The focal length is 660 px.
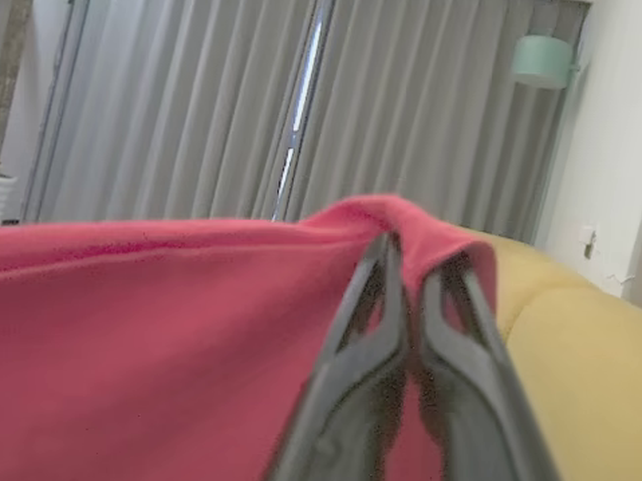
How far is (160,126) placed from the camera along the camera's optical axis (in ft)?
12.99

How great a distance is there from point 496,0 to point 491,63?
0.36m

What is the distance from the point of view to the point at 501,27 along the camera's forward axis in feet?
11.66

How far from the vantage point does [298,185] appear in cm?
382.2

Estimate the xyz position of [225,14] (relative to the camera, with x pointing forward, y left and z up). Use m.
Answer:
(3.849, 0.547, 1.316)

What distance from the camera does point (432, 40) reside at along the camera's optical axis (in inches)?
142.87

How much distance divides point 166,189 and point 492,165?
1.88 meters

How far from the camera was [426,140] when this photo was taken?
3665 mm

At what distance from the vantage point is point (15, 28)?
333.3cm

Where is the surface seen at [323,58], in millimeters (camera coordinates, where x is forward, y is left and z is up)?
(3753, -17, 1046)

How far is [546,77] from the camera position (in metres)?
3.01

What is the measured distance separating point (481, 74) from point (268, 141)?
1.28m

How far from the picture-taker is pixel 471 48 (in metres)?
3.59

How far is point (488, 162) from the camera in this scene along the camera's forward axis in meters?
3.61

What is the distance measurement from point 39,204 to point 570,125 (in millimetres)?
3051

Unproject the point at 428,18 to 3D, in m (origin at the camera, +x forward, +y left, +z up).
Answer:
(3.627, -0.604, 1.262)

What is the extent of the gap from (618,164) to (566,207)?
78.5 cm

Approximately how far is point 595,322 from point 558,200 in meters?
2.16
